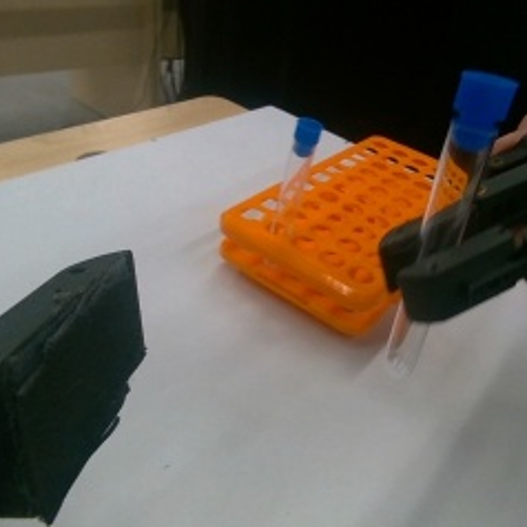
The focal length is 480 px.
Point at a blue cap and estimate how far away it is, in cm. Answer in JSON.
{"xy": [488, 89], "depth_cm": 13.4}
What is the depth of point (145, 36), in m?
1.687
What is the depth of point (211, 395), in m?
0.271
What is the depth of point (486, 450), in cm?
27.7
